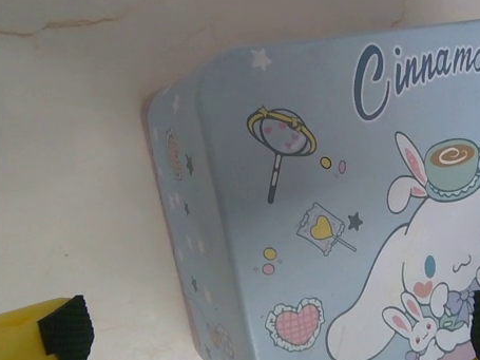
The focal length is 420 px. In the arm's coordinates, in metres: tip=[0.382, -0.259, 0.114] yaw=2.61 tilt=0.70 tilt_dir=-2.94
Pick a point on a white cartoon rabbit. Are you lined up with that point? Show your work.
White cartoon rabbit: at (425, 354)
Spot straight below the gripper: (239, 295)
Gap right in the image ≈ 0.072 m
Gap up in the image ≈ -0.033 m
Image right, in the arm's axes = (cos(yaw), sin(yaw)) = (cos(2.61), sin(2.61)) = (-0.862, 0.507)
Image up, in the arm's axes = (-sin(yaw), cos(yaw)) = (-0.507, -0.862)
Move = gap right × image right + gap up × image up = 0.072 × (-0.862, 0.507) + (-0.033) × (-0.507, -0.862) = (-0.045, 0.065) m
New position = tip + move = (0.382, -0.259) + (-0.045, 0.065) = (0.337, -0.194) m
Length of the move = √((-0.045)² + 0.065²) = 0.079 m
Lined up (within 0.02 m)? 0.079 ≥ 0.02, so no
